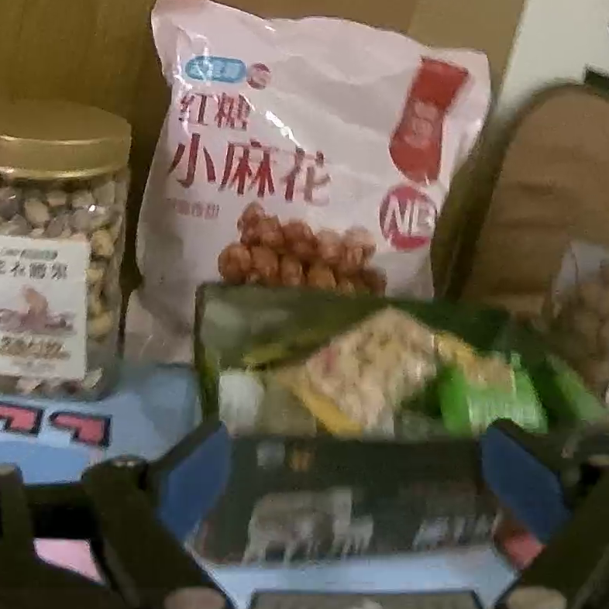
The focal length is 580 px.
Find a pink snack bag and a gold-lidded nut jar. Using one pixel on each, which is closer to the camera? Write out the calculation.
Pink snack bag: at (304, 175), depth: about 33.4 cm
Gold-lidded nut jar: at (45, 260), depth: about 25.8 cm
Comparison: 25.8 < 33.4
Answer: gold-lidded nut jar
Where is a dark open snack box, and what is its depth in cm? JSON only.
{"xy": [351, 500], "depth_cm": 23.4}
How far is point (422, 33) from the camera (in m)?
0.380
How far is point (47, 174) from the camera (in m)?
0.246
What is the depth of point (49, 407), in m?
0.292
